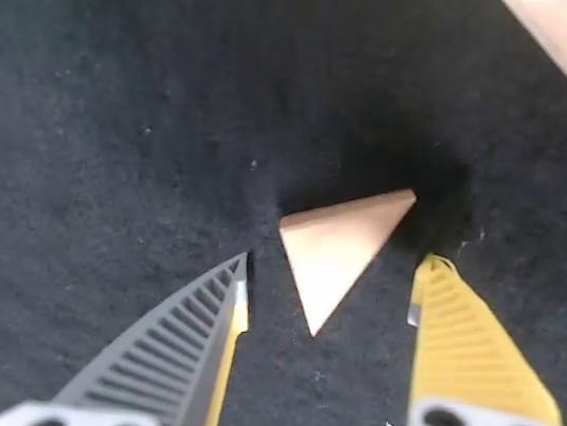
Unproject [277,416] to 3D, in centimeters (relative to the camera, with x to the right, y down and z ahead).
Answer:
(-0.2, 6.7, 16.0)

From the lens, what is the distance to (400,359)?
0.144m

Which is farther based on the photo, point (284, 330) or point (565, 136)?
point (284, 330)

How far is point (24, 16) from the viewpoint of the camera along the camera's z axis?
0.380 ft

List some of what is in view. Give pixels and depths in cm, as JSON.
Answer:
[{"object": "small pale triangle", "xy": [338, 244], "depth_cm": 12.2}, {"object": "tray", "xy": [554, 14], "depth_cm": 9.9}]

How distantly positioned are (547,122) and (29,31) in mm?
127

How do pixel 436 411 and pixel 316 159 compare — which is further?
pixel 316 159

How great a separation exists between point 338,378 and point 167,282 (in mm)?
60

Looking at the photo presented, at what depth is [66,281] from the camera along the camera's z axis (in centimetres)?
14.9

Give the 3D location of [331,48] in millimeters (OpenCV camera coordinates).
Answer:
(11, -38, 109)

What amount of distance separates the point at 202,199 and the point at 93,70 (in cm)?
4.3

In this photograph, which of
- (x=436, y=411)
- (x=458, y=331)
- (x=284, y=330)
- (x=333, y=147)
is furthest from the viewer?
(x=284, y=330)

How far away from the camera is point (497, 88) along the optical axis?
109 mm

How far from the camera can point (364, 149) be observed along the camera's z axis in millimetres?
119

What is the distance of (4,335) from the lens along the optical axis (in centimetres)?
16.3

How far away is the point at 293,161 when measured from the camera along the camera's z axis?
122 mm

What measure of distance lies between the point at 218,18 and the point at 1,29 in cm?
5.7

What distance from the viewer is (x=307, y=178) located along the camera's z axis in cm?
12.3
